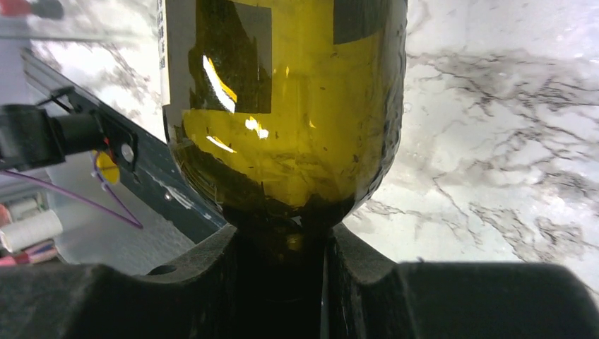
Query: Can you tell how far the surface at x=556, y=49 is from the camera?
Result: 18 cm
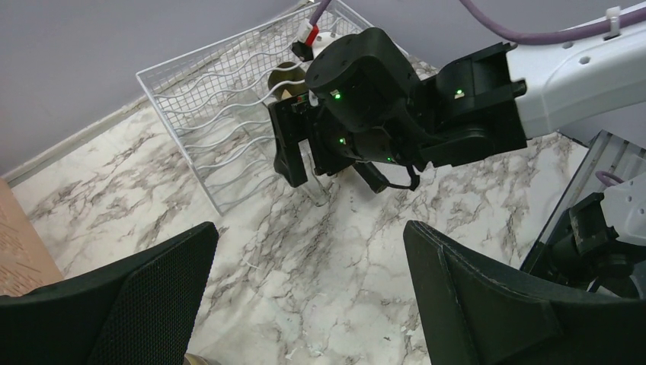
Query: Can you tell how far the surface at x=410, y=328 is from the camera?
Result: 45 cm
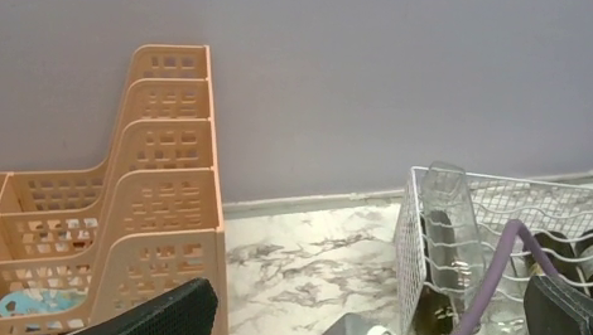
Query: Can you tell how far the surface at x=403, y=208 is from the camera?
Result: 77 cm
